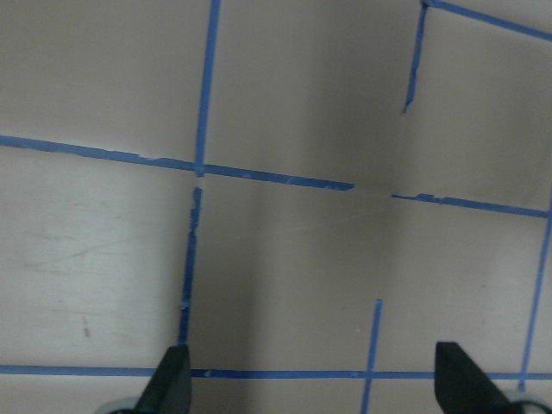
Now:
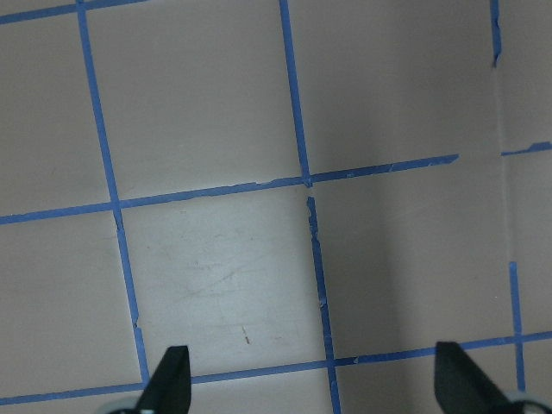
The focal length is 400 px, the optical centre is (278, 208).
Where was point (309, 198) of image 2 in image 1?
[196, 189]
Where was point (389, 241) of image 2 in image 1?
[269, 254]
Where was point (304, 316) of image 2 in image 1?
[159, 316]
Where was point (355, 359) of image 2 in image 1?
[206, 372]
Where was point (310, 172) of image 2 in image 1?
[205, 162]
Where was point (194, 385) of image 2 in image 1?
[4, 376]
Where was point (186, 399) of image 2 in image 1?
on the gripper
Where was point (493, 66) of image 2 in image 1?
[403, 112]
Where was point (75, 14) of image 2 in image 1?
out of view
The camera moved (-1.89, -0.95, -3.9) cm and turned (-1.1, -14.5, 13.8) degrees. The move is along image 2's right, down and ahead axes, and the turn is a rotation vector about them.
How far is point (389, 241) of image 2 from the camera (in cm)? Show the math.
Match in image 1: (269, 254)
Lens distortion: small
Corrected for the turn = (269, 254) rotated by (1.1, 14.5, -13.8) degrees = (382, 236)
Shift in x = 382 − 389 = -7 px, too small to triangulate
Estimated depth ≈ 50.0 cm
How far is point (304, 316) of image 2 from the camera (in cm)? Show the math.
Match in image 1: (159, 316)
Lens distortion: small
Corrected for the turn = (159, 316) rotated by (1.1, 14.5, -13.8) degrees = (290, 317)
Shift in x = 290 − 304 = -14 px
Pixels from centre = 290 − 278 = 12 px
Depth = (focal length × move right − pixels from centre × move ahead) ÷ shift = (400 × (-1.89) − 12 × (-3.9)) ÷ (-14) = (-756 − (-46.8)) ÷ (-14) = -709.2 ÷ (-14) = 50.7 cm
